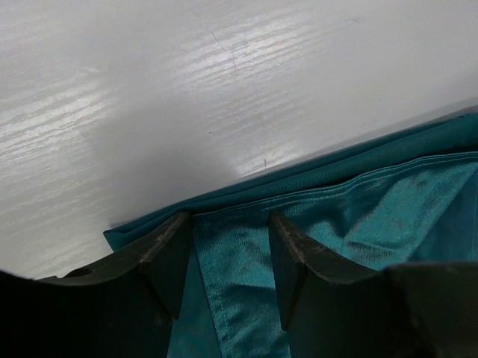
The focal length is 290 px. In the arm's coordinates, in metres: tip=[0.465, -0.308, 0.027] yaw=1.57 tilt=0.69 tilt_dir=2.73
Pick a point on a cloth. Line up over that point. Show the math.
Cloth: pixel (392, 199)
Going straight down, the gripper lands at: (226, 210)
Gap right in the picture ≈ 0.110 m
Gap up in the picture ≈ -0.006 m, ignoring height (the point only appears above the landing spot because of the viewpoint)
Picture right, in the arm's axes = (cos(yaw), sin(yaw)) = (cos(1.57), sin(1.57)) = (0.001, 1.000)
Picture up, in the arm's axes = (-sin(yaw), cos(yaw)) = (-1.000, 0.001)
Move = gap right * picture right + gap up * picture up = 0.110 * (0.001, 1.000) + (-0.006) * (-1.000, 0.001) = (0.006, 0.110) m
New position = tip + move = (0.465, -0.308) + (0.006, 0.110) = (0.471, -0.198) m
Distance to move = sqrt(0.006^2 + 0.110^2) = 0.110 m
Lined up before moving (within 0.02 m)? 0.110 >= 0.02, so no
